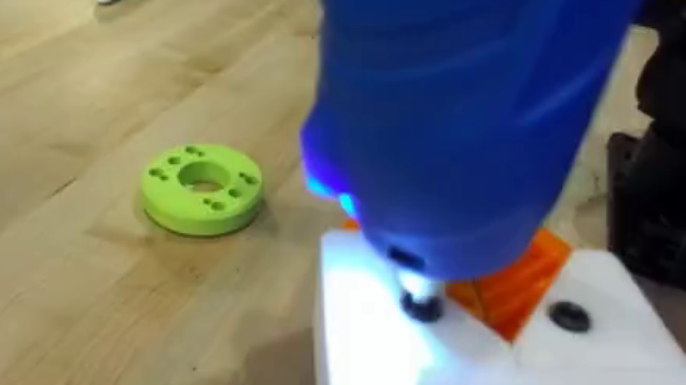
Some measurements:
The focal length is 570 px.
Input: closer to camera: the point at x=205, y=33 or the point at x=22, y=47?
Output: The point at x=22, y=47
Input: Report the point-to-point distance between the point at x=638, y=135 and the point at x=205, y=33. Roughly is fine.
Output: 0.48m
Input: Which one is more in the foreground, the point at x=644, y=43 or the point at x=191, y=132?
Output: The point at x=191, y=132
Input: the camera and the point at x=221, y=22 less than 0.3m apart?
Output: No
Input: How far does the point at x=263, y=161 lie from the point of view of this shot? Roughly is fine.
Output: 0.47m
